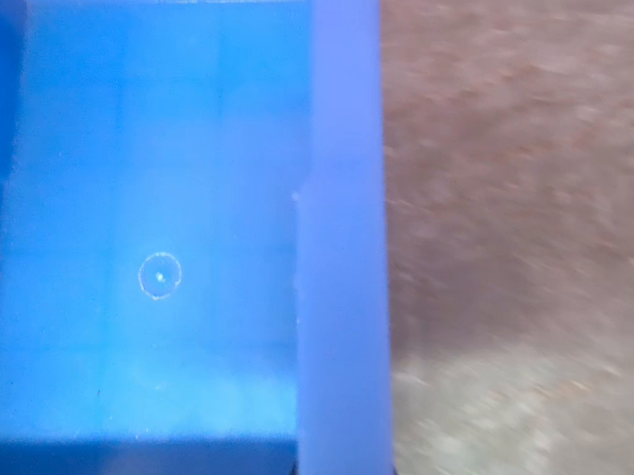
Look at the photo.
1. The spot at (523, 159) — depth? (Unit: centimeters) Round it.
17 centimeters.
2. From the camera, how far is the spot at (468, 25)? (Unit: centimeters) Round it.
18 centimeters.
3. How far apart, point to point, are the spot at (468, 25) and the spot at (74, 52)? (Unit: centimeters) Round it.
17 centimeters.
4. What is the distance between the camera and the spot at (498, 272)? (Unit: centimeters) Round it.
16 centimeters.
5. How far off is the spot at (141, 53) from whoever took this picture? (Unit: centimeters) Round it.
17 centimeters.
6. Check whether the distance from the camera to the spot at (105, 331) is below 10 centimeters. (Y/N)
N.
